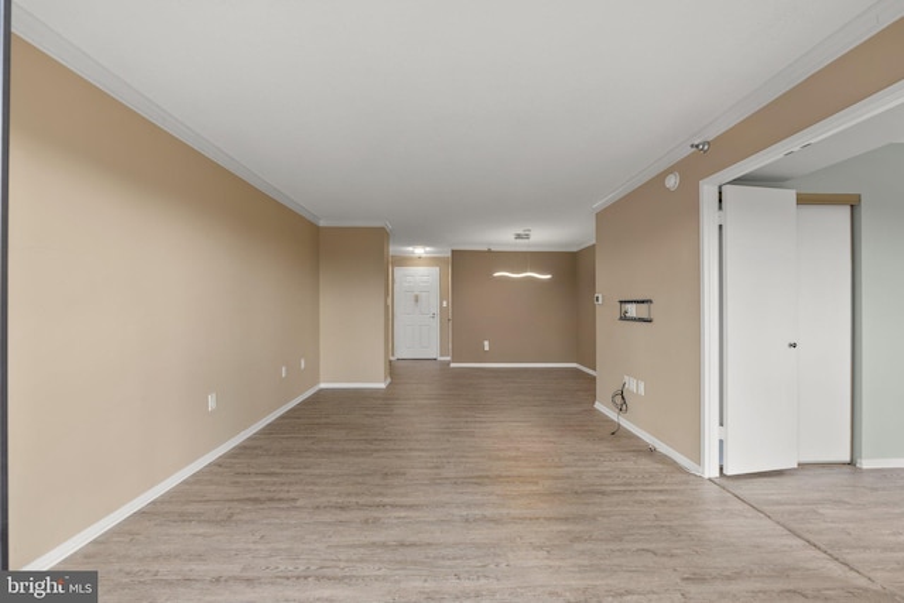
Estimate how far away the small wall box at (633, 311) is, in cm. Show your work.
Edge pixels: (619, 310), (652, 310)
Physical span ~ 32.2 cm
Apparent span = 652 - 619 = 33 px
Focal length ~ 370 px
Distance = focal length * physical span / apparent span = 370 * 32.2 / 33 = 361.0 cm
